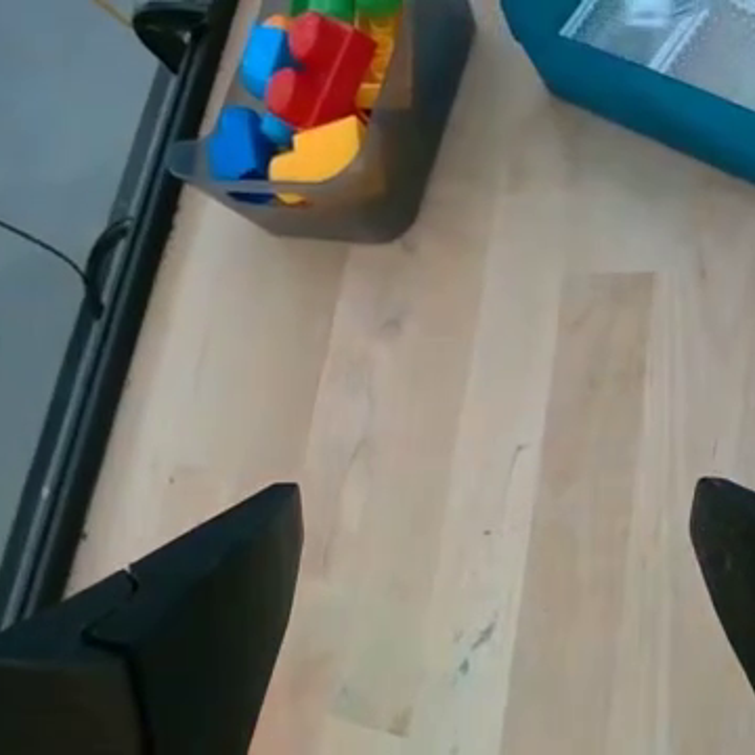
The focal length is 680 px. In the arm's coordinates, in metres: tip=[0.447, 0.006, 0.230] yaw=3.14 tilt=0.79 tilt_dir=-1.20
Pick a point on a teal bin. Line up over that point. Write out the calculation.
Teal bin: pixel (747, 82)
Where the gripper would land: (626, 599)
Offset right in the image ~ 0.088 m
Offset up in the image ~ 0.237 m
Image right, in the arm's axes = (cos(yaw), sin(yaw)) = (cos(3.14), sin(3.14)) = (-1.000, 0.002)
Image up, in the arm's axes = (-sin(yaw), cos(yaw)) = (-0.002, -1.000)
Move = offset right * image right + offset up * image up = 0.088 * (-1.000, 0.002) + 0.237 * (-0.002, -1.000) = (-0.088, -0.237) m
Target = tip + move = (0.447, 0.006) + (-0.088, -0.237) = (0.359, -0.231) m
Distance to move = sqrt((-0.088)**2 + (-0.237)**2) = 0.253 m
Lined up to begin with (within 0.02 m)? 0.253 >= 0.02, so no
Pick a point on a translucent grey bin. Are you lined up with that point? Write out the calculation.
Translucent grey bin: pixel (361, 208)
Where the gripper would land: (626, 599)
Offset right in the image ~ -0.119 m
Offset up in the image ~ 0.213 m
Image right, in the arm's axes = (cos(yaw), sin(yaw)) = (cos(3.14), sin(3.14)) = (-1.000, 0.002)
Image up, in the arm's axes = (-sin(yaw), cos(yaw)) = (-0.002, -1.000)
Move = offset right * image right + offset up * image up = -0.119 * (-1.000, 0.002) + 0.213 * (-0.002, -1.000) = (0.119, -0.213) m
Target = tip + move = (0.447, 0.006) + (0.119, -0.213) = (0.566, -0.207) m
Distance to move = sqrt(0.119**2 + (-0.213)**2) = 0.244 m
Lined up (within 0.02 m)? 0.244 >= 0.02, so no
